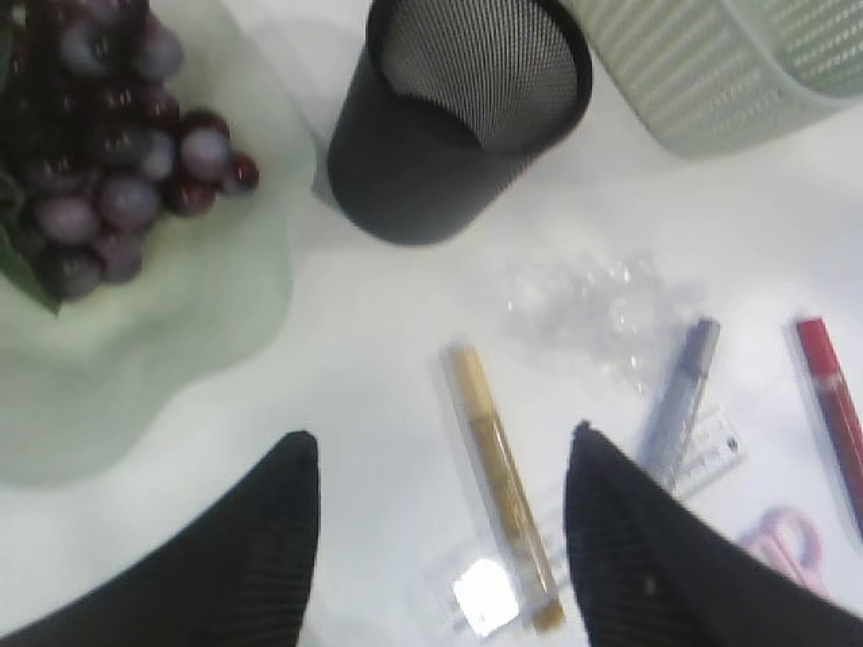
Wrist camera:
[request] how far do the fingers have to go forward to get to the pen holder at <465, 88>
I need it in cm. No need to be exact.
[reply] About 22 cm.
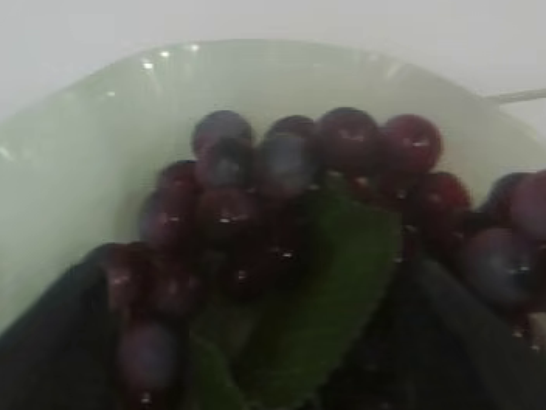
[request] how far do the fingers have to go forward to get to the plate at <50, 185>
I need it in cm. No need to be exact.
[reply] About 10 cm.
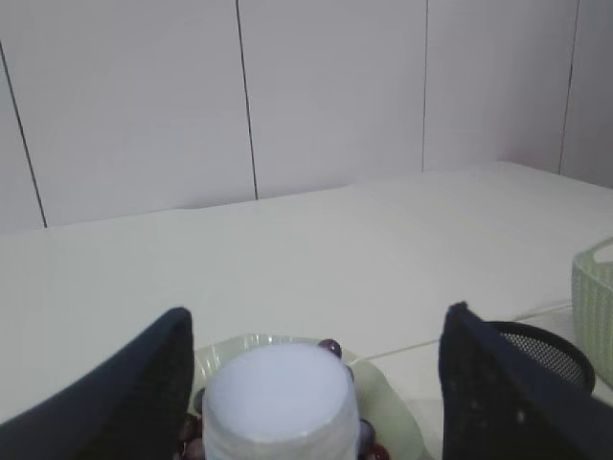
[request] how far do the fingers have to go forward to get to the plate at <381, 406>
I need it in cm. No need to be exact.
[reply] About 16 cm.
